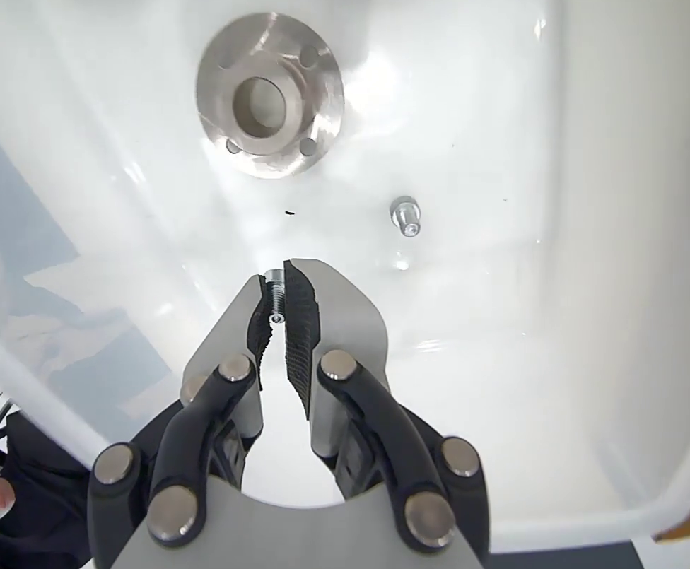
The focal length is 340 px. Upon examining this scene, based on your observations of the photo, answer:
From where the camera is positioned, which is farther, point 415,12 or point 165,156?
point 165,156

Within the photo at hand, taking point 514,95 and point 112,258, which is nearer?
point 514,95

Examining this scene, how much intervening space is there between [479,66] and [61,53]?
0.522 ft

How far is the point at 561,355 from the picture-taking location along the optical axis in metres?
0.21

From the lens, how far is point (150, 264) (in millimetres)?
173

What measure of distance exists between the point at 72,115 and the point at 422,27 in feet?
0.47

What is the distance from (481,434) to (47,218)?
30.9 centimetres

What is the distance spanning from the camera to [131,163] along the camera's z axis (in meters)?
0.14

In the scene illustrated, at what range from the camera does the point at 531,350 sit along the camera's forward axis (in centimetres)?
20.6

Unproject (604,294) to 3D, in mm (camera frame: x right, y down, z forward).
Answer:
(132, 5, 182)

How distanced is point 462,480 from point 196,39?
6.22 inches

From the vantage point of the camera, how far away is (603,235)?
0.16m

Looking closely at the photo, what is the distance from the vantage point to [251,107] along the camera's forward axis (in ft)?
0.37

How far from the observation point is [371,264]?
17.3 centimetres

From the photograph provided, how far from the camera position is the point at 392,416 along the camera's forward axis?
3.01 inches

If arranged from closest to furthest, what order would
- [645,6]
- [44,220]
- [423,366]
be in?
[645,6], [44,220], [423,366]

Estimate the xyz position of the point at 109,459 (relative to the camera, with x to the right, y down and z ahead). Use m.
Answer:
(-0.049, 0.036, 0.064)
